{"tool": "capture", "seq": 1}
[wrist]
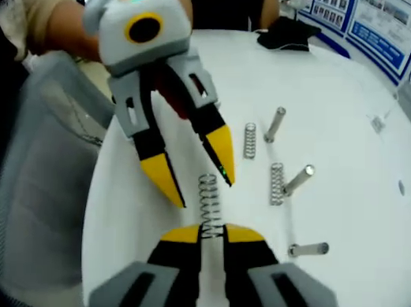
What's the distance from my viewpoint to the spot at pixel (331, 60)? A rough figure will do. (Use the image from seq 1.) The depth is 45 centimetres.
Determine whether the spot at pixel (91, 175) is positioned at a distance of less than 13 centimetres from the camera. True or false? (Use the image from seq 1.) false
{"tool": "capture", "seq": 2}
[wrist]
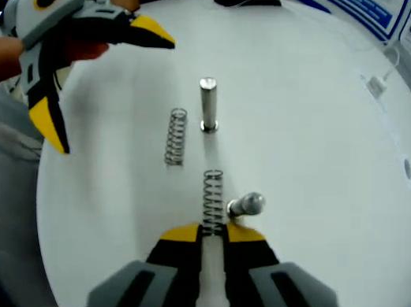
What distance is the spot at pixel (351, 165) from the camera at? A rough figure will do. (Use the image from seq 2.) Roughly 13 centimetres from the viewpoint.
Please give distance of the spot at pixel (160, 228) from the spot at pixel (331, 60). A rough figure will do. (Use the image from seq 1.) approx 79 centimetres
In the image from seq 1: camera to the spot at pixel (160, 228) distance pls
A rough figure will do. I'd say 16 centimetres.
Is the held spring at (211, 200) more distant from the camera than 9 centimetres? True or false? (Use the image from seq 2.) true
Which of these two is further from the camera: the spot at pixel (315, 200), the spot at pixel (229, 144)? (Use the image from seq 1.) The spot at pixel (315, 200), by depth.
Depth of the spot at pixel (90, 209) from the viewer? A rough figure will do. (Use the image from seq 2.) I'd say 13 centimetres.
